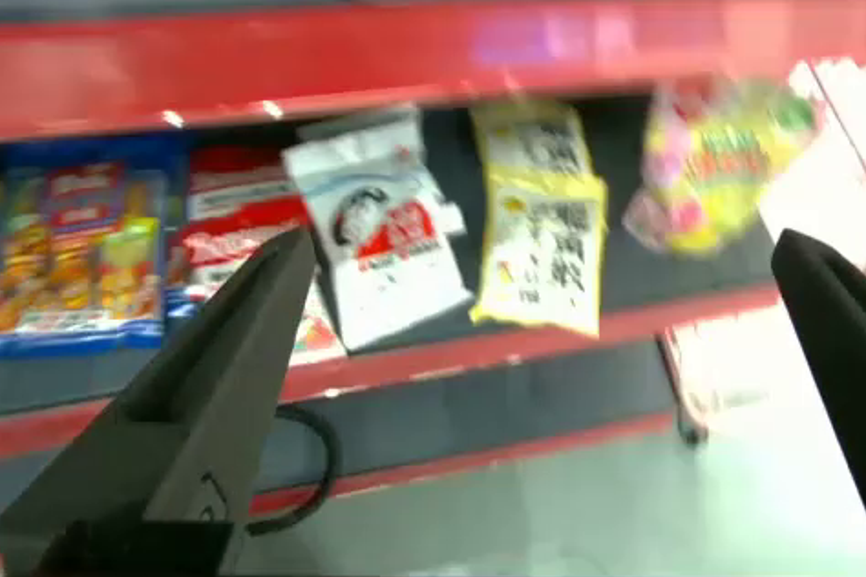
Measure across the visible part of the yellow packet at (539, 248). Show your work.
Physical span ≈ 12.8 cm
Edges: (484, 242), (602, 256)
Span in the image = √((602 − 484)² + (256 − 242)²) = 119 px
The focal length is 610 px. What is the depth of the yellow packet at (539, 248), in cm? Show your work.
Distance from the camera = focal length × physical span ÷ span in the image = 610 × 12.8 ÷ 119 = 65.6 cm
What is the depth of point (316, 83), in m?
0.25
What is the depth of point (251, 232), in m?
0.59
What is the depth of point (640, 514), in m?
1.01
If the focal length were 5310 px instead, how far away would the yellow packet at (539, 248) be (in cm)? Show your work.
Distance from the camera = focal length × physical span ÷ span in the image = 5310 × 12.8 ÷ 119 = 571.2 cm
